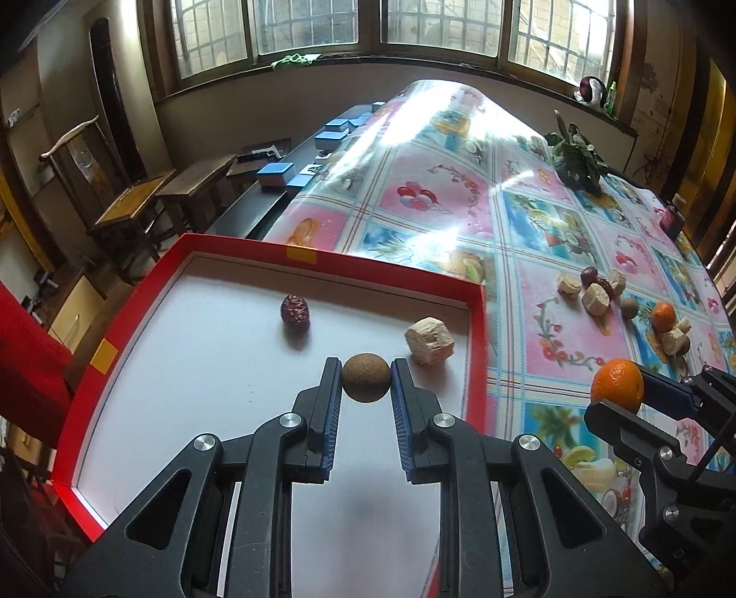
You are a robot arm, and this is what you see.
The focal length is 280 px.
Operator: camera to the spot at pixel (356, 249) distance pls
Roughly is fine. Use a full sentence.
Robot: In camera coordinates, the spot at pixel (356, 249) has a depth of 254 millimeters.
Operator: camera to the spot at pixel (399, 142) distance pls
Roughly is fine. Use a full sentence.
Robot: In camera coordinates, the spot at pixel (399, 142) has a depth of 323 millimeters.
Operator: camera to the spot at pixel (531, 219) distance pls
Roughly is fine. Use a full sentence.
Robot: In camera coordinates, the spot at pixel (531, 219) has a depth of 294 millimeters.
